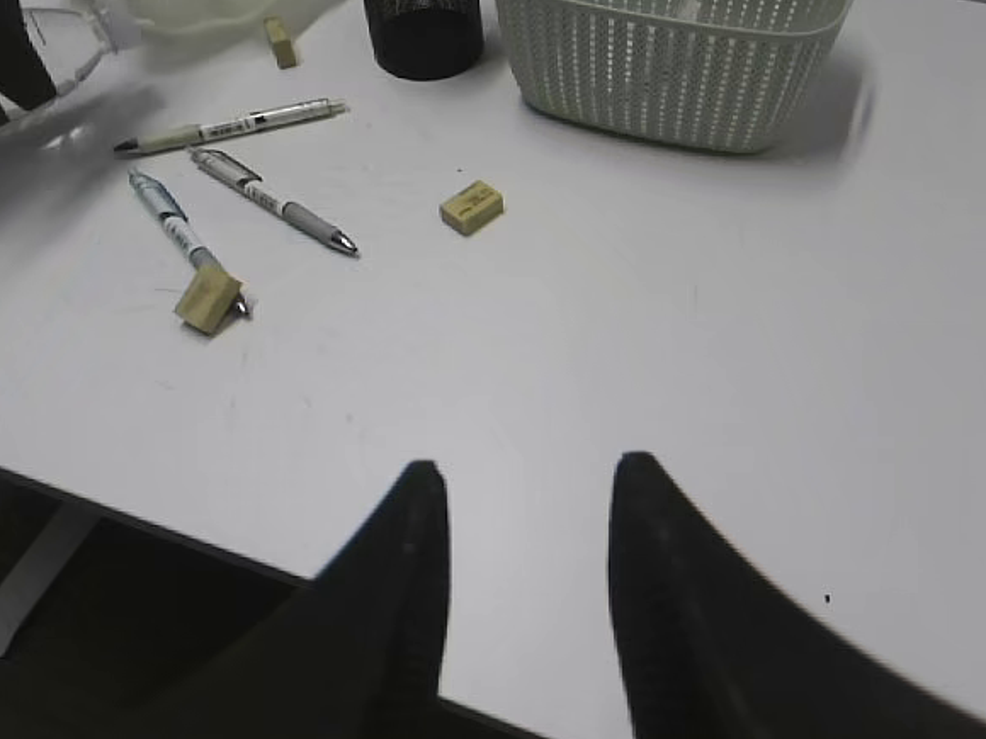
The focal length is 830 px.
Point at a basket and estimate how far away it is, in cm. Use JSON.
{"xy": [672, 51], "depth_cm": 45.3}
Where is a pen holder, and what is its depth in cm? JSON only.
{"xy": [424, 16], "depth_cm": 53.5}
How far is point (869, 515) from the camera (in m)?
0.359
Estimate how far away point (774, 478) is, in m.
0.371
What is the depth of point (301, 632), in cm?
7.6
